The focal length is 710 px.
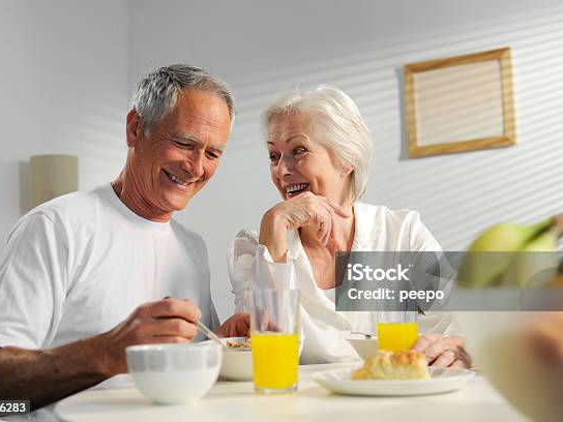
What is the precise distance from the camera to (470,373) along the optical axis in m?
1.01

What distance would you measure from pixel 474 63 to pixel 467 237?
79cm

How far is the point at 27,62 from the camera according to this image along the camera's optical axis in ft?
12.0

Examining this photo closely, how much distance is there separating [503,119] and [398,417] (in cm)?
256

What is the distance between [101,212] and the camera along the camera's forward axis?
1.73 meters

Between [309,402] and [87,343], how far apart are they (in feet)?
1.74

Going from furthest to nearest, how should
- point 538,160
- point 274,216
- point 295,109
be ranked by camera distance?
1. point 538,160
2. point 295,109
3. point 274,216

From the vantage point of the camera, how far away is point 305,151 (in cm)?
224

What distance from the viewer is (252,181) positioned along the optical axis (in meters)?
3.80

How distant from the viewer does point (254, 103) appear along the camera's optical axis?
3.88 metres

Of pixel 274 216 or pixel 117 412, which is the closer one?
pixel 117 412

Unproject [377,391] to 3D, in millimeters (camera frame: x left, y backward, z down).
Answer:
(-128, -947, 241)

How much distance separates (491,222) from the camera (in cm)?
314

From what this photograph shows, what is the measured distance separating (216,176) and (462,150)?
1343 mm

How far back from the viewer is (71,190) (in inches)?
140

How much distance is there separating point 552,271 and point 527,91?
2.73 meters

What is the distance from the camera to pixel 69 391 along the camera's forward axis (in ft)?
4.57

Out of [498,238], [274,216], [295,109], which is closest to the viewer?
[498,238]

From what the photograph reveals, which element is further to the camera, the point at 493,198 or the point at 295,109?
the point at 493,198

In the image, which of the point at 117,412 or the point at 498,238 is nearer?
the point at 498,238

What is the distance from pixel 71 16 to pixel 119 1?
412 mm

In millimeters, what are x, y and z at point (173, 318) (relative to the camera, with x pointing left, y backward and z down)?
(172, -1125, 170)

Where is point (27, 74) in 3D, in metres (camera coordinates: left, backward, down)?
(1.31, -3.65, -0.70)
